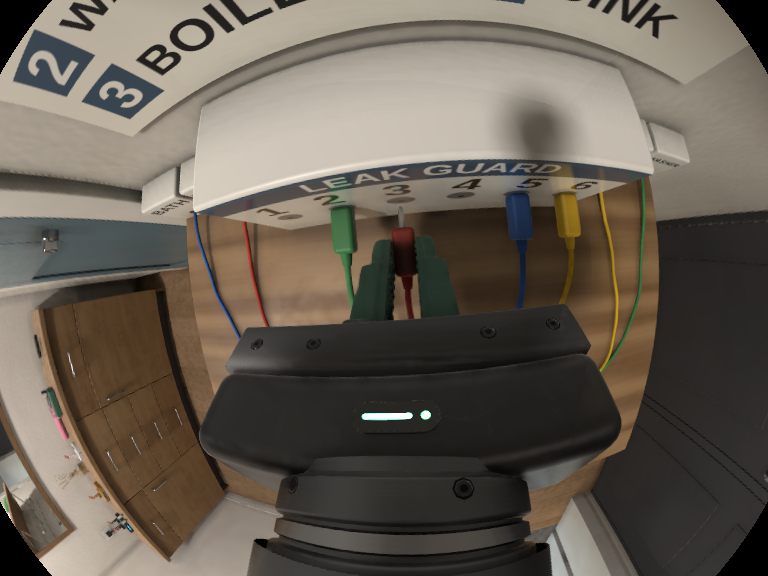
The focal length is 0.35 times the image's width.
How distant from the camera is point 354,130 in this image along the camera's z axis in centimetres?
9.5

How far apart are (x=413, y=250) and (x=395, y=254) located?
0.011 metres

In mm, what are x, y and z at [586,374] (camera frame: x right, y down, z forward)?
(50, 21, 50)

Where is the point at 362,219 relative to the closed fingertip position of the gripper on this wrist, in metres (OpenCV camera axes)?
(-0.031, -0.036, 0.057)

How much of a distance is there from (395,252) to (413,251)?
0.035 ft

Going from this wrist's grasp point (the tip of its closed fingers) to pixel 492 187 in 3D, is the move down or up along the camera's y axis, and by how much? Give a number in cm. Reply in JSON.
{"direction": "up", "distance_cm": 3.5}

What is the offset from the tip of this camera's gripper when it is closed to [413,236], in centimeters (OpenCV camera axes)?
(0.5, -0.8, -0.7)

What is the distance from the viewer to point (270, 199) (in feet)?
0.391

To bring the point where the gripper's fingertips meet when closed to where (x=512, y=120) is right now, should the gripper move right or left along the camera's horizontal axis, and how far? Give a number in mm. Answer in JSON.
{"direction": "right", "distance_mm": 41}

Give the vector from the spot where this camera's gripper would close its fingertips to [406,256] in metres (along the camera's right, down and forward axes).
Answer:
(0.001, 0.004, -0.006)

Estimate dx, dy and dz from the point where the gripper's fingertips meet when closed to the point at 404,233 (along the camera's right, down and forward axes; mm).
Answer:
(-1, -10, -7)

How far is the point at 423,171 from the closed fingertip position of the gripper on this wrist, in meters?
0.063

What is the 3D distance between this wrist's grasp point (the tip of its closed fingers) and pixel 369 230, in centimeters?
6.8

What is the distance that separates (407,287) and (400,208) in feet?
0.161

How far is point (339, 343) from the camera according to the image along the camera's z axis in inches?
2.93

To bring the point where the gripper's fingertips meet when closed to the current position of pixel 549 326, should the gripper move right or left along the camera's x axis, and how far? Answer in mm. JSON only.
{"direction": "right", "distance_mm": 35}

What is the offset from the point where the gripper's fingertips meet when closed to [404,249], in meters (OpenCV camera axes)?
(-0.001, 0.000, -0.006)

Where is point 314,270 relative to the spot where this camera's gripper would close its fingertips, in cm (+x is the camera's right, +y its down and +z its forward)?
(-7.4, 0.7, 6.7)

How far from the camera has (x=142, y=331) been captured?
0.989m

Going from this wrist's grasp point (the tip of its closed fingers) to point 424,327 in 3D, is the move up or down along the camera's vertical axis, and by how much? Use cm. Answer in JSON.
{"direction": "down", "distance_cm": 3.4}
